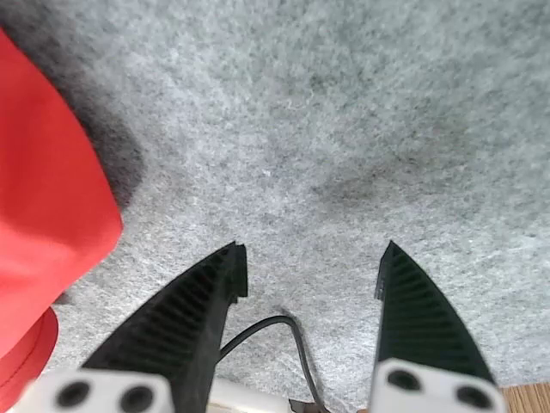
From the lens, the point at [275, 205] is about 15 centimetres away.
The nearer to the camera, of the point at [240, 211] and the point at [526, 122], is the point at [526, 122].
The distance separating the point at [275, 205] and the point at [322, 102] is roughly 4 centimetres.
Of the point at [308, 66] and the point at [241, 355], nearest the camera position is the point at [308, 66].
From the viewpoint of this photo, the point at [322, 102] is 12 centimetres away.
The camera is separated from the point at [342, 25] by 11 centimetres.
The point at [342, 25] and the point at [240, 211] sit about 8 centimetres from each other.
